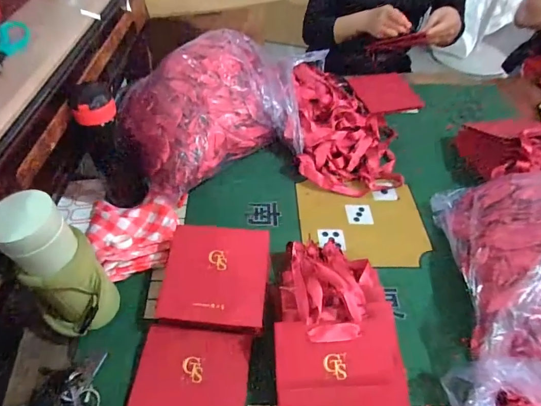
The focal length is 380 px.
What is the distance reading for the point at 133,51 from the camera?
0.782 metres

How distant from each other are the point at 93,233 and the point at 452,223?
586mm

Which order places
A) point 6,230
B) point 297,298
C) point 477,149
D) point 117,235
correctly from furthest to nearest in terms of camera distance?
1. point 477,149
2. point 117,235
3. point 297,298
4. point 6,230

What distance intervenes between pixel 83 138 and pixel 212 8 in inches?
24.65

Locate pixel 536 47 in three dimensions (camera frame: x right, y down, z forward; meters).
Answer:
(0.780, -0.459, 1.171)

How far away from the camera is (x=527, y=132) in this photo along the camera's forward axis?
692mm

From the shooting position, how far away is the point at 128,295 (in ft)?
1.798

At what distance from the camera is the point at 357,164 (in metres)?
0.739

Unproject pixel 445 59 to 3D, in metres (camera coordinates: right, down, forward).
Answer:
(0.891, -0.739, 2.002)

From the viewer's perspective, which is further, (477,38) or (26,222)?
(477,38)

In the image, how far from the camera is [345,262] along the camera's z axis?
0.537 meters

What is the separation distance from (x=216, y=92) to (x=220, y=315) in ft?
1.251

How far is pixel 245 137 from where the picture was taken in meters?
0.705

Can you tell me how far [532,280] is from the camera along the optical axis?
0.475m

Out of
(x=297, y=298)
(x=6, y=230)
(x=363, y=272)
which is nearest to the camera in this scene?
(x=6, y=230)

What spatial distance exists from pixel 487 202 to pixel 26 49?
2.349 ft

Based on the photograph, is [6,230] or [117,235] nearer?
[6,230]

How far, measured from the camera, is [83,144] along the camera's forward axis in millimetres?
578

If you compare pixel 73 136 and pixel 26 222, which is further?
pixel 73 136

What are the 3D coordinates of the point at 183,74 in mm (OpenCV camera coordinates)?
(-157, -230, 664)

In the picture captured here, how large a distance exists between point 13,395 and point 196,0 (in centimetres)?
95.6

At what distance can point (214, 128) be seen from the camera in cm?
63.3

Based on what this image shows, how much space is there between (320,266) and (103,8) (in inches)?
21.83
